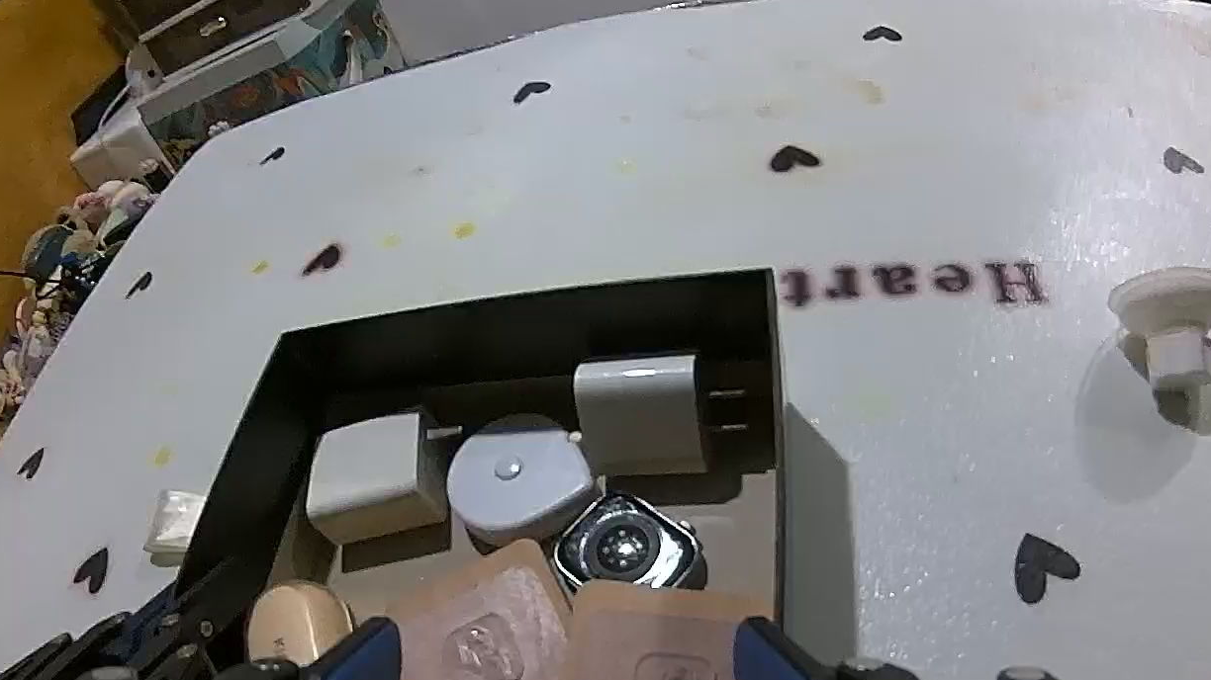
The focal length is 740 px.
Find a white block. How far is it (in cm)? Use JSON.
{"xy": [379, 481], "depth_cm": 27.0}
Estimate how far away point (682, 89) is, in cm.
43.1
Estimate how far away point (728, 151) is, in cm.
37.7
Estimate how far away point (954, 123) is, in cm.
34.2
